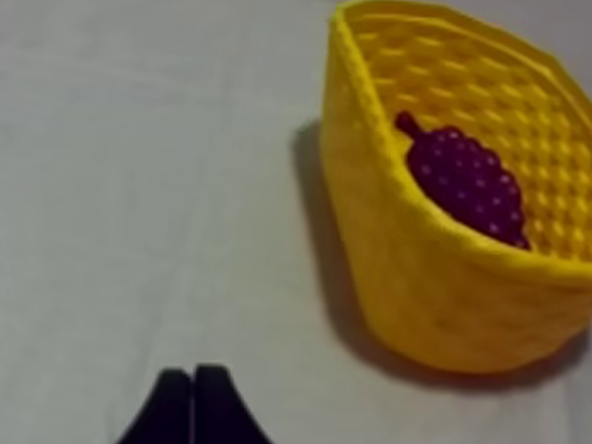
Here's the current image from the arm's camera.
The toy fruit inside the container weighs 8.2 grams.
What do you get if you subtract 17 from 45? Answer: Subtracting 17 from 45 gives 28.
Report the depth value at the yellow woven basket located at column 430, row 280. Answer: 283 millimeters
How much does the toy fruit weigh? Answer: 8.2 grams
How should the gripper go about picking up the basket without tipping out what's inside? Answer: Grip it gently by the rim and keep it level while lifting.
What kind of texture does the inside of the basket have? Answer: A bumpy woven pattern
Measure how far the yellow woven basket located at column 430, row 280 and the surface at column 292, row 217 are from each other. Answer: 133 millimeters
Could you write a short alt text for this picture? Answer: A bunch of purple toy grapes sits in a yellow basket on a pale cloth surface.
